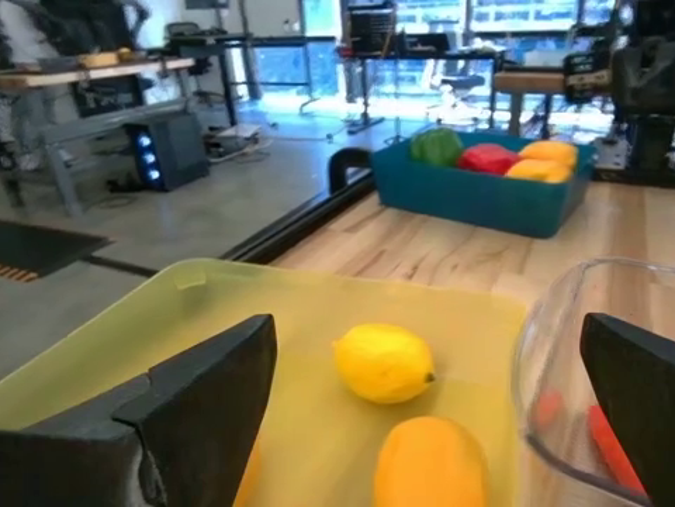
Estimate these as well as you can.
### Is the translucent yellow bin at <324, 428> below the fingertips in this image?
Yes.

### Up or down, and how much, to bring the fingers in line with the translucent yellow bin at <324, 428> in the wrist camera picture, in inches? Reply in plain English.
In the end effector frame, the vertical misalignment between the approach axis and the translucent yellow bin at <324, 428> is 5.5 inches down.

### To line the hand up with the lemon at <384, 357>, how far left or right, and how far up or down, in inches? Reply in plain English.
Centering the claw on the lemon at <384, 357> means moving it 0.5 inches left and 3.7 inches down.

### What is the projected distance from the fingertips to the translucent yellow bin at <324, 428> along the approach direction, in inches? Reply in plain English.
Depth-wise, along the approach, the translucent yellow bin at <324, 428> lies in front of the fingers by 5.2 inches.

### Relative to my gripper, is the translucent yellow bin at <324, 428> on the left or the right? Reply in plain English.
The translucent yellow bin at <324, 428> lies to the gripper's left.

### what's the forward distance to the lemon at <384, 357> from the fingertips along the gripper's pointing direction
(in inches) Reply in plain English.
Only counting the approach direction, the lemon at <384, 357> is forward of the fingertip plane by 5.6 inches.

